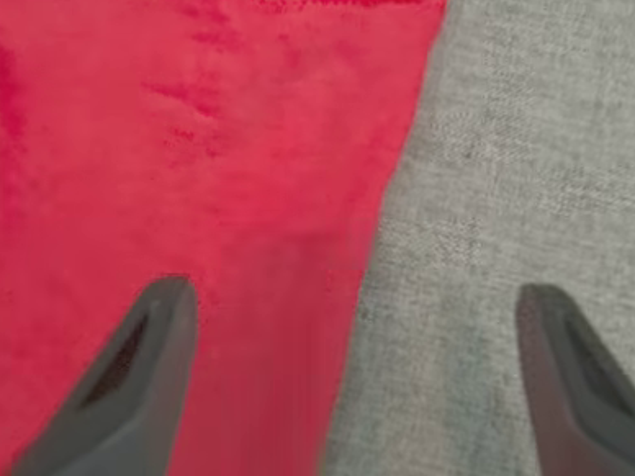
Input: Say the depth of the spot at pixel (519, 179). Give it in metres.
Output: 0.167
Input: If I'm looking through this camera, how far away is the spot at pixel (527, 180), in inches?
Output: 6.6
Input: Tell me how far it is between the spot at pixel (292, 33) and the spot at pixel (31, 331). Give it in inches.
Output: 3.1
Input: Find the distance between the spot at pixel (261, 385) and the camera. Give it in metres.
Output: 0.158
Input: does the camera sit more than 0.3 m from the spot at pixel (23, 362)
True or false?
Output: false
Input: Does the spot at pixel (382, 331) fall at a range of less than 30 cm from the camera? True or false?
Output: true
